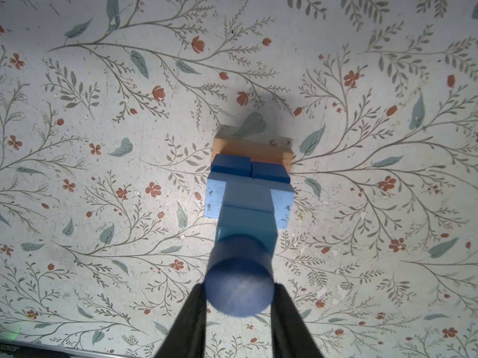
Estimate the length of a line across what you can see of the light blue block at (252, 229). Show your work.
Physical size: about 2.8 cm
Opposite edges: (219, 220), (277, 236)
Apparent size = sqrt((277 - 219)^2 + (236 - 220)^2) = 60 px
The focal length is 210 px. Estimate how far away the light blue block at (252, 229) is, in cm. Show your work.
Depth = focal length * physical size / apparent size = 210 * 2.8 / 60 = 9.8 cm
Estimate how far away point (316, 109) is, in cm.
19.7
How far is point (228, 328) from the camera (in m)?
0.298
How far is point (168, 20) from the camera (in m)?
0.178
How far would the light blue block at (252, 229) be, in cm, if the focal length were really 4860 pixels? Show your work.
Depth = focal length * physical size / apparent size = 4860 * 2.8 / 60 = 226.8 cm
